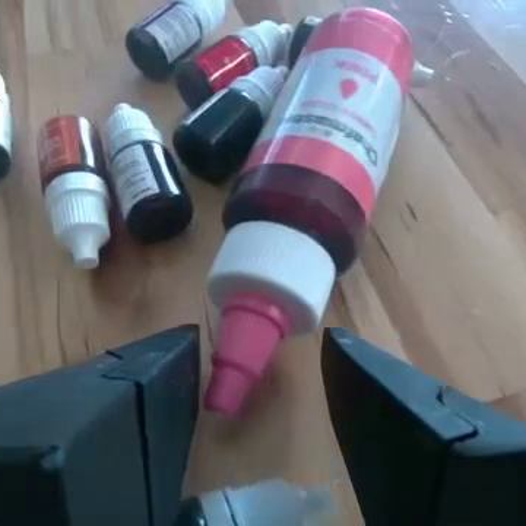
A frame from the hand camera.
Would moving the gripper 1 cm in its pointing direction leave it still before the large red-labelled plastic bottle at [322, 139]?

yes

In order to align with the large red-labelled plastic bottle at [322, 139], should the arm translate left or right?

I'm going with right.

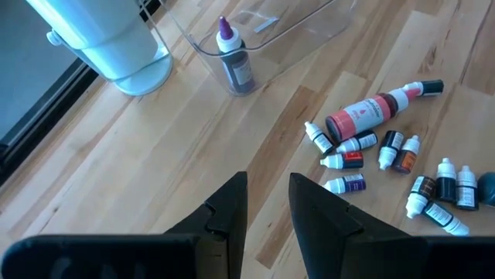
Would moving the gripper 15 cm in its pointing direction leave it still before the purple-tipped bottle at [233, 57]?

yes

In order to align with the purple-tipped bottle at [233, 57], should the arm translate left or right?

I'm going with left.

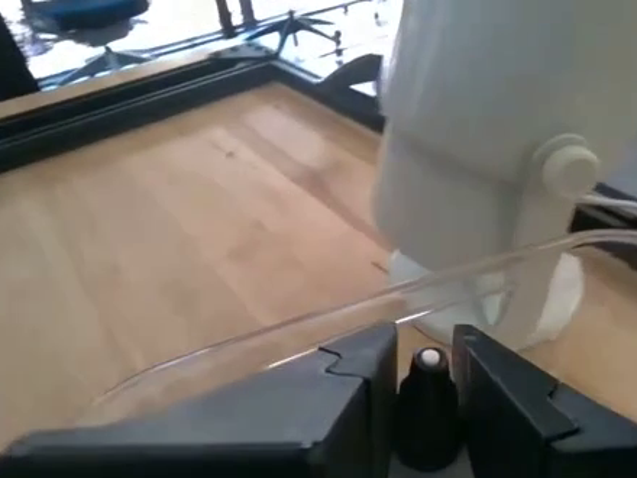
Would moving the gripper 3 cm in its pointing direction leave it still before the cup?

yes

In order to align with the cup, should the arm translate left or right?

I'm going with right.

